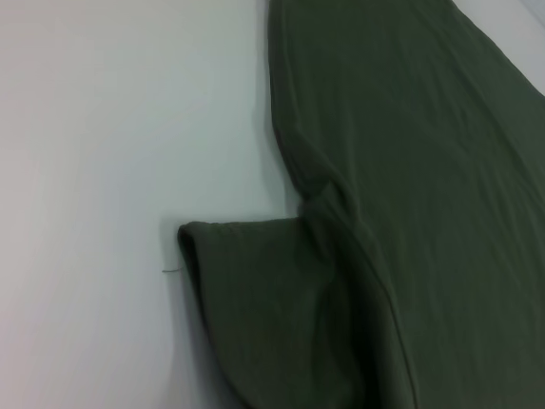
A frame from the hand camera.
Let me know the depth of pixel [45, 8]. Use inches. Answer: 8.5
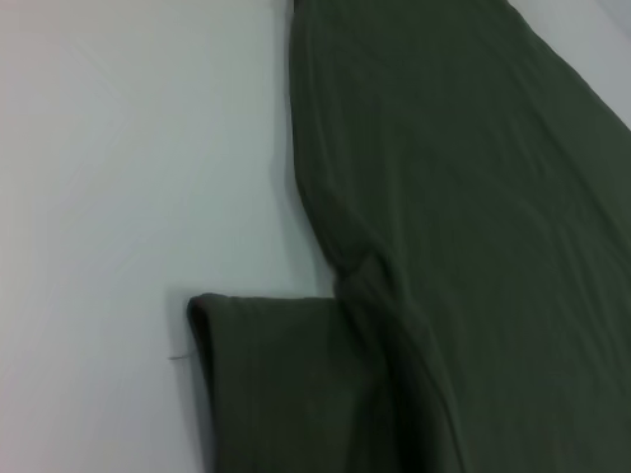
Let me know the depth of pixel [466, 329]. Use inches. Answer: 12.9
